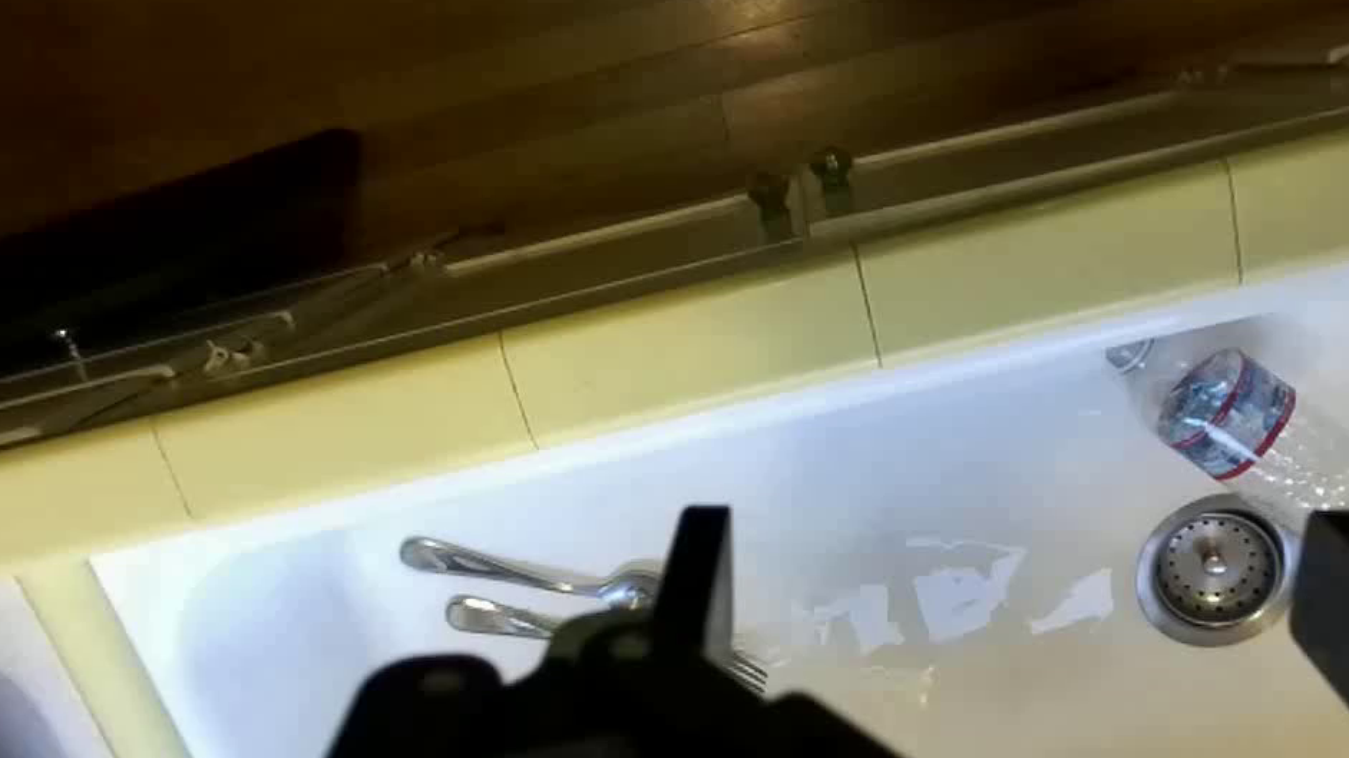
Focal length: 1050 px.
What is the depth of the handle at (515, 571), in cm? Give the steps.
Actual size ≈ 12.2 cm
Endpoints: (400, 548), (591, 587)
Apparent size = √((591 − 400)² + (587 − 548)²) = 195 px
Depth = focal length × actual size ÷ apparent size = 1050 × 12.2 ÷ 195 = 65.7 cm
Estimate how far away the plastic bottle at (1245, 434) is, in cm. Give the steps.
Actual size ≈ 6.9 cm
Endpoints: (1214, 478), (1284, 382)
Apparent size = √((1284 − 1214)² + (478 − 382)²) = 119 px
Depth = focal length × actual size ÷ apparent size = 1050 × 6.9 ÷ 119 = 60.9 cm
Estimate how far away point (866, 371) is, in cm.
45.2
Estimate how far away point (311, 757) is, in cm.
60.9
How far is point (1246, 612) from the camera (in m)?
0.716
